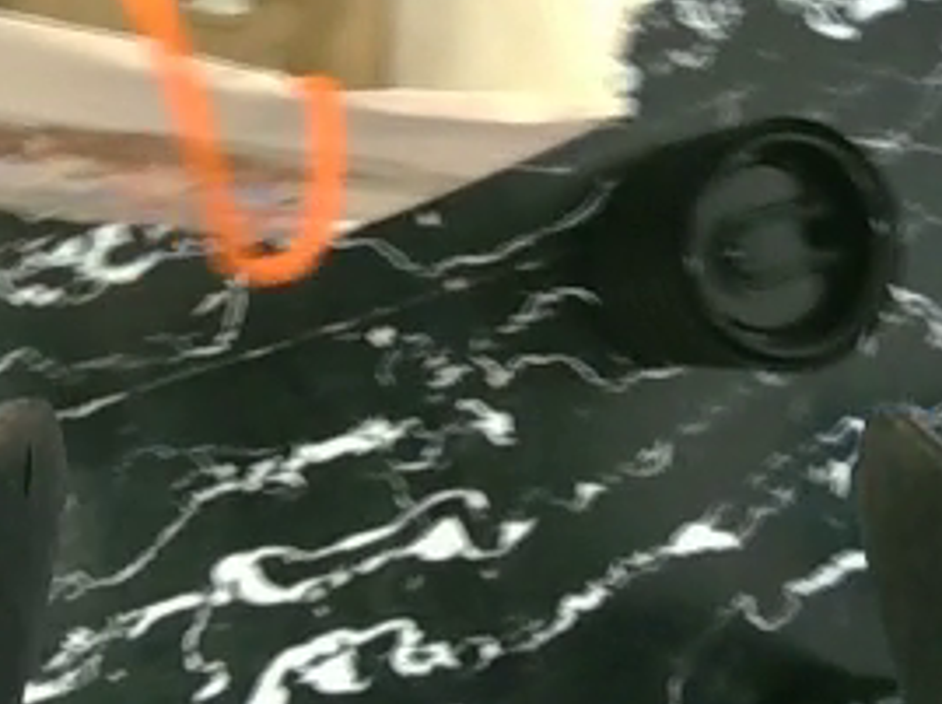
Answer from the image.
### The black cup — how wide is it in reality? I need it in metres.
0.115 m

### Depth reading at the black cup? I need it in metres.
0.495 m

